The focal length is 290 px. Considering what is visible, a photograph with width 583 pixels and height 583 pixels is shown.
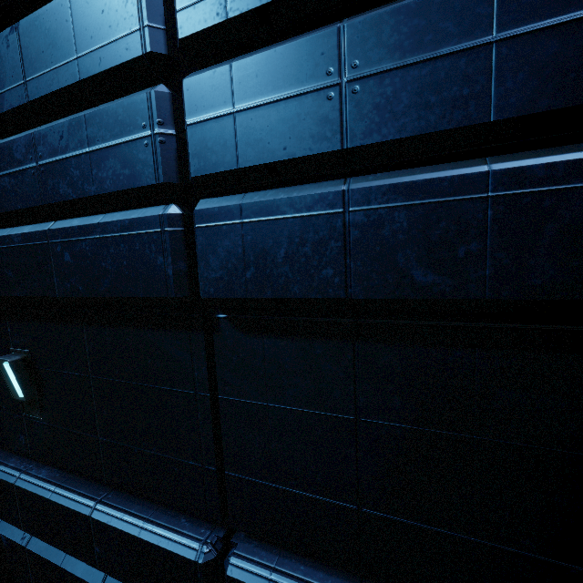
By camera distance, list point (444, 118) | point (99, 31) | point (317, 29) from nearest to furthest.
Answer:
point (444, 118) → point (317, 29) → point (99, 31)

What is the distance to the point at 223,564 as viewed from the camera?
2.89 metres

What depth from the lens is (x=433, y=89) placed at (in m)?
1.56

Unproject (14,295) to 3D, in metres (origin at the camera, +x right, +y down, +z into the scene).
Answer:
(-3.12, 0.05, 3.28)

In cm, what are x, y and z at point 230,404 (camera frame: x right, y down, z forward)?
(-54, 101, 261)

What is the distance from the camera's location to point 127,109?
2.34m

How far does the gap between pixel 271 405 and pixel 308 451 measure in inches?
18.3

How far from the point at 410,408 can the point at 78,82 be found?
3765 mm

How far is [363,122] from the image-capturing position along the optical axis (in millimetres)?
1711

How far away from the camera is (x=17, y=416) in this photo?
4.01 meters

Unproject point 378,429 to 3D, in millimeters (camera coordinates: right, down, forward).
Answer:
(638, 1013, 2139)

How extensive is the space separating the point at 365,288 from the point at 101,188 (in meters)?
2.43

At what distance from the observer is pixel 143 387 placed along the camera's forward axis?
3006 mm

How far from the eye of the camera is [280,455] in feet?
8.17

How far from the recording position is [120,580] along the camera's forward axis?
3236 millimetres

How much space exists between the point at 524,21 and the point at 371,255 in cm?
130

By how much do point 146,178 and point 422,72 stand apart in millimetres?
2063

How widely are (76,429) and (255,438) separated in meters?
2.53

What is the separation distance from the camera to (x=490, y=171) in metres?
1.52

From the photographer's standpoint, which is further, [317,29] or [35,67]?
[35,67]

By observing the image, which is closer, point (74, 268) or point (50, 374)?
point (74, 268)

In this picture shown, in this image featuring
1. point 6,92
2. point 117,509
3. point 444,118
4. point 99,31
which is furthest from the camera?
point 117,509

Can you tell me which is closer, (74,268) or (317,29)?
(317,29)
